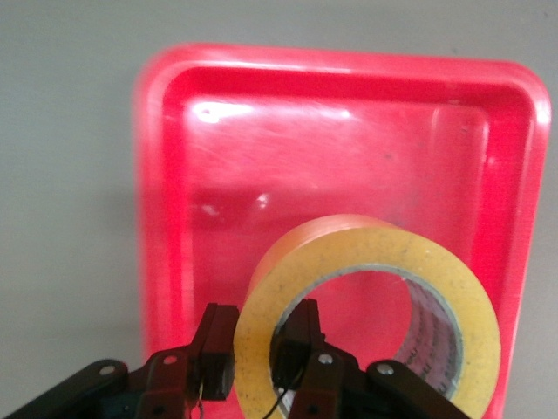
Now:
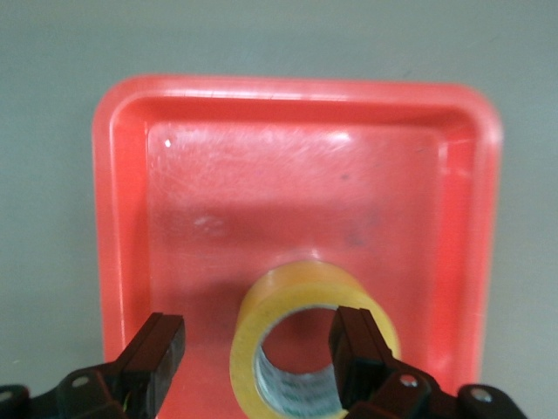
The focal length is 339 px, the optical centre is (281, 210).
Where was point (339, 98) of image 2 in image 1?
[390, 73]
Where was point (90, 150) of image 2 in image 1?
[127, 124]
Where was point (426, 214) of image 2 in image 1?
[467, 195]
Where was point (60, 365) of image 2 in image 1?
[95, 342]
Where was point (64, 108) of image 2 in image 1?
[100, 79]
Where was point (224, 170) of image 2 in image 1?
[265, 147]
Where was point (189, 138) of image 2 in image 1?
[229, 112]
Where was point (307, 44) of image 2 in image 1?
[354, 17]
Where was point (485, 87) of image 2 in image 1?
[533, 65]
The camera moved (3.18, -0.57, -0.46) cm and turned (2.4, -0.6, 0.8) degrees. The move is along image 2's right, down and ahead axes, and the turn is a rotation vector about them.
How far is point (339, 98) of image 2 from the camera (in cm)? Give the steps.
Same point in image 1: (390, 73)
Lens distortion: small
With the camera's turn undone = (390, 73) rotated by (-2.4, 0.6, -0.8) degrees = (390, 87)
Shift in x = 390 - 339 = 51 px
Pixels from centre = 390 - 281 = 109 px
Depth = (focal length * move right - pixels from centre * move ahead) / shift = (339 * 3.18 - 109 * (-0.46)) / 51 = (1078.02 - (-50.14)) / 51 = 1128.16 / 51 = 22.1 cm
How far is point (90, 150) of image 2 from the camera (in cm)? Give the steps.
Same point in image 1: (127, 124)
Lens distortion: small
With the camera's turn undone = (127, 124) rotated by (-2.4, 0.6, -0.8) degrees = (132, 141)
Shift in x = 132 - 90 = 42 px
Pixels from centre = 132 - 281 = -149 px
Depth = (focal length * move right - pixels from centre * move ahead) / shift = (339 * 3.18 - (-149) * (-0.46)) / 42 = (1078.02 - 68.54) / 42 = 1009.48 / 42 = 24.0 cm
